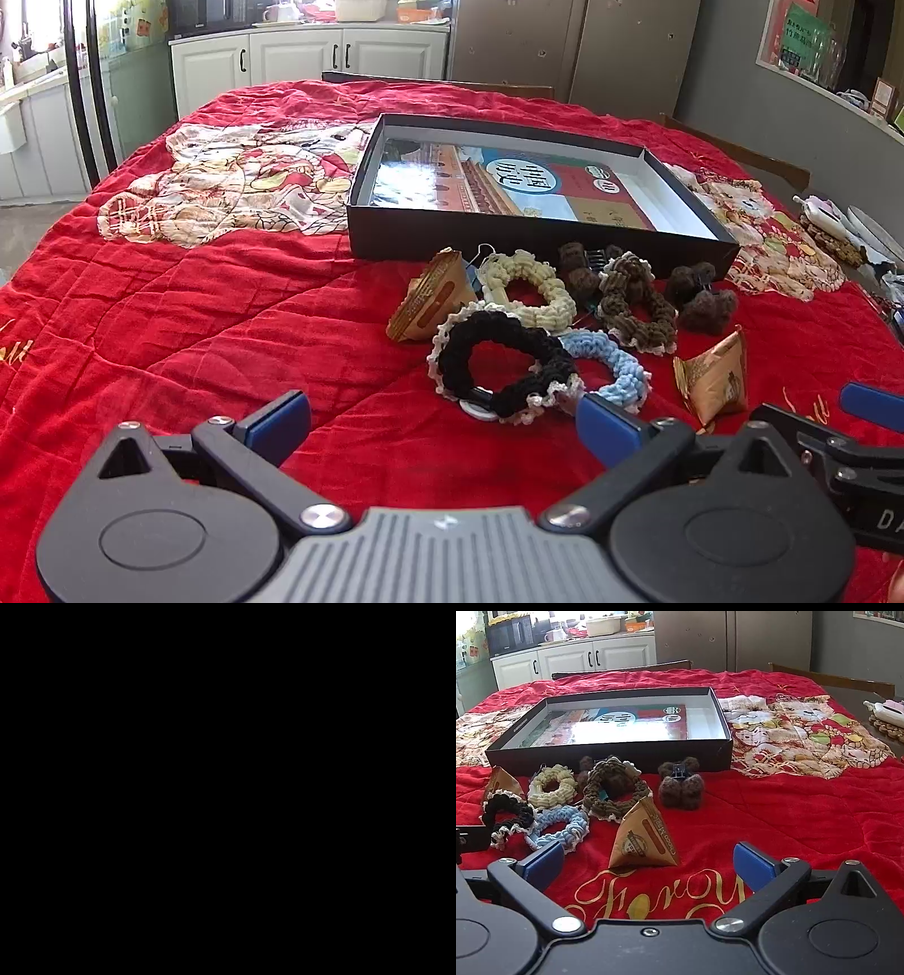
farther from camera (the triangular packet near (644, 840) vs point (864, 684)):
point (864, 684)
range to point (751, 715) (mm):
464
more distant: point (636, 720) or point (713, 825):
point (636, 720)
